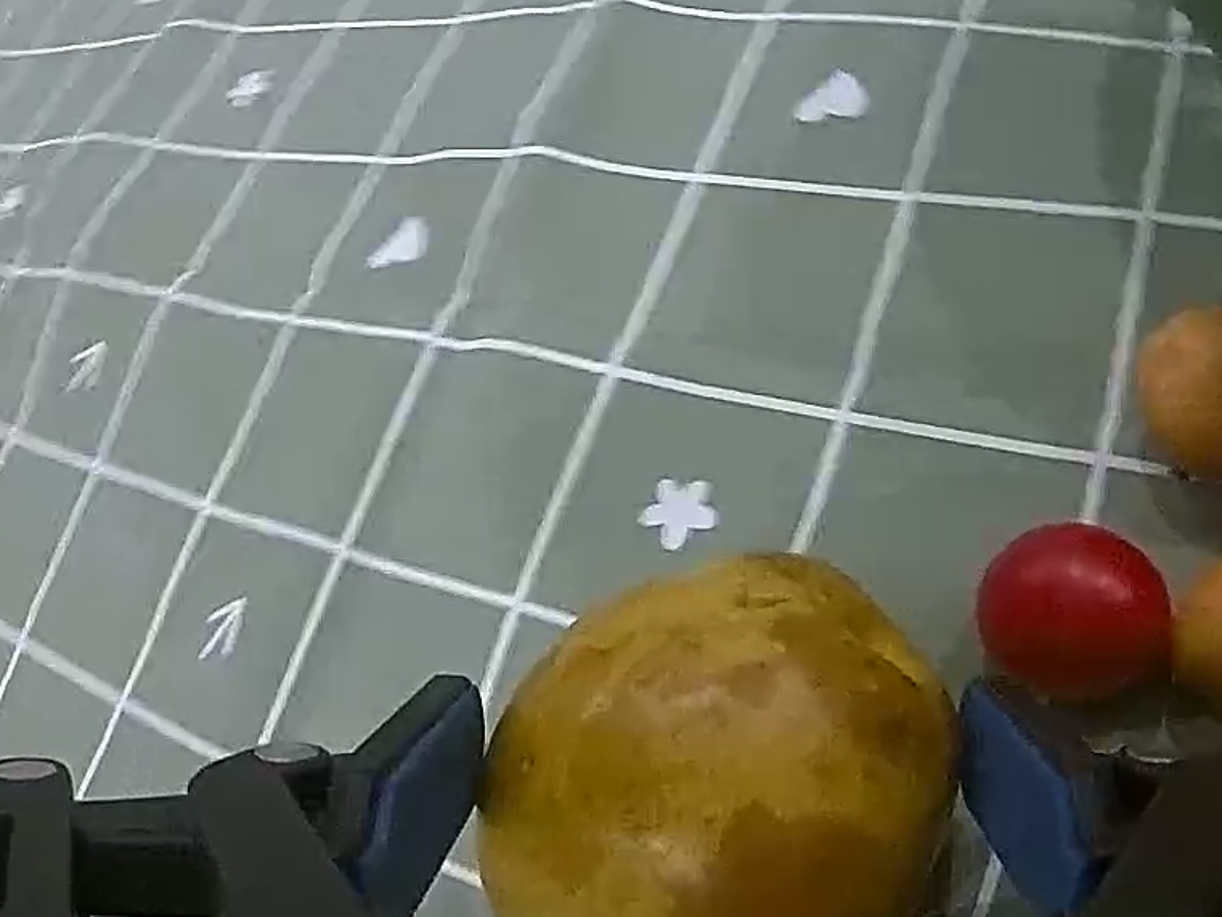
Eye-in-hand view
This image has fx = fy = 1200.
Trimming a strip off just one side edge, which side, left or right, would you crop to cut out the yellow-green pear but keep the red plum?
A. left
B. right

A. left

If the robot grabbed the red plum when it meant to grab the yellow-green pear, did it err to the right or left?
A. right
B. left

A. right

Tearing strips off a print of this image starting at its top, which of the red plum or the yellow-green pear is torn away first?
A. the red plum
B. the yellow-green pear

A. the red plum

Reading the image line by line, starting at the top like a page of text, which of the yellow-green pear or the red plum comes earlier?
A. the red plum
B. the yellow-green pear

A. the red plum

